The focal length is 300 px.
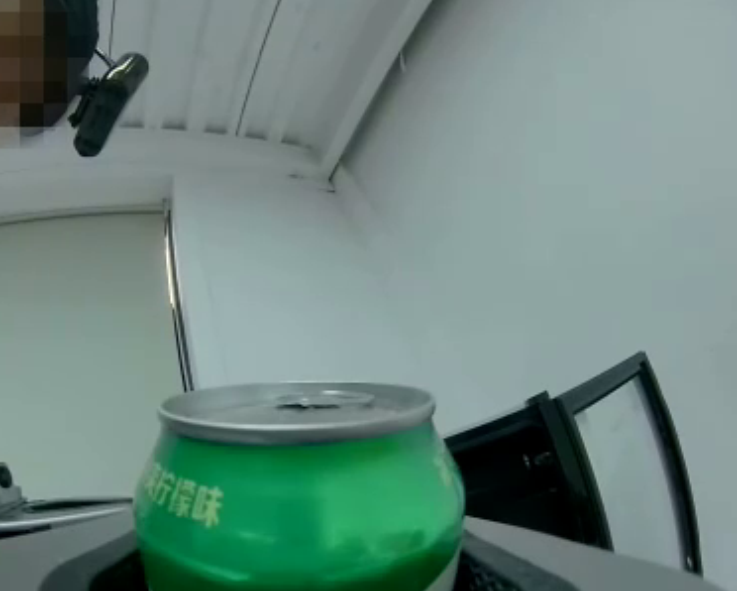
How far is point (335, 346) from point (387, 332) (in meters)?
0.318

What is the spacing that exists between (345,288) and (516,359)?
832 mm

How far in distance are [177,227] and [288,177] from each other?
855 millimetres

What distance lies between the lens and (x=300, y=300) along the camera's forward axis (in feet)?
4.313

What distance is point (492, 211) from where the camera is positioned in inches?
50.19

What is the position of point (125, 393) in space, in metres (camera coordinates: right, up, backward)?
(-0.926, -0.340, -0.867)

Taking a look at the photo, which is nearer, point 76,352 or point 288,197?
point 76,352

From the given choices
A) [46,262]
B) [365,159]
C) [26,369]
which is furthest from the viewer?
[365,159]

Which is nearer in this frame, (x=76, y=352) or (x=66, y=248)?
(x=76, y=352)

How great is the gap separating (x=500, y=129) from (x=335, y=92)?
3.375ft

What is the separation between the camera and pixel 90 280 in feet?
3.374

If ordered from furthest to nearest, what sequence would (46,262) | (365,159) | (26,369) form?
(365,159) → (46,262) → (26,369)

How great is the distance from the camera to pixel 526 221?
116.5cm

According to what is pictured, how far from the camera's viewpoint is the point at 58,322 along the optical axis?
85.2cm

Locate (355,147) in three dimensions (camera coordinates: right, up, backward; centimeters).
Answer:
(-5.6, 93.3, -189.0)

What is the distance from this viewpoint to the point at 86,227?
115.8 centimetres

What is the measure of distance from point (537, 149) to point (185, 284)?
4.770 ft

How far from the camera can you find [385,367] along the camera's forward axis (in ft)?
4.381

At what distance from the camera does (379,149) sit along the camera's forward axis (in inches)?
68.75

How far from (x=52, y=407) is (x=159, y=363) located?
1.545 ft

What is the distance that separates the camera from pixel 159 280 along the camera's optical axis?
1218 millimetres

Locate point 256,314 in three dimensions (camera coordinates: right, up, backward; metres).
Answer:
(-0.448, -0.065, -1.154)

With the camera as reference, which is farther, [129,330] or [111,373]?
[129,330]
